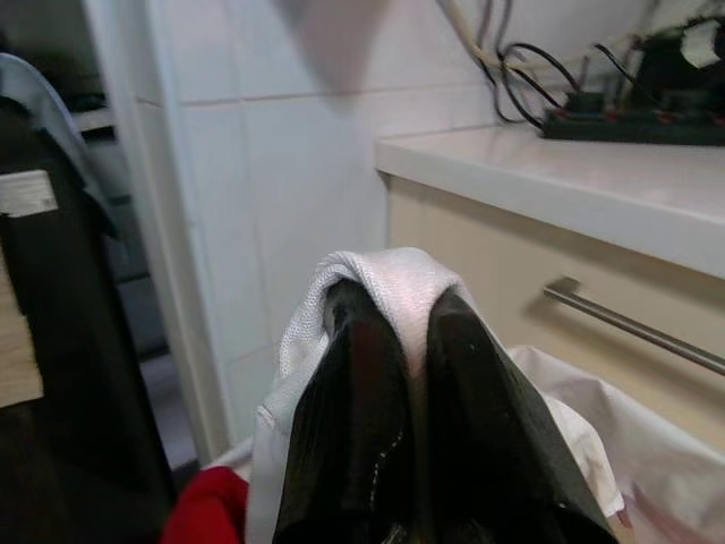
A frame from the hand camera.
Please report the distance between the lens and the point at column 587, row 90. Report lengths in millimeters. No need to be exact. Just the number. 663
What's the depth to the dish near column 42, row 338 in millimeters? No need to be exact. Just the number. Can't see any dish.
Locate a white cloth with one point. column 380, row 285
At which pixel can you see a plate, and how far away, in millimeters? Can't see any plate.
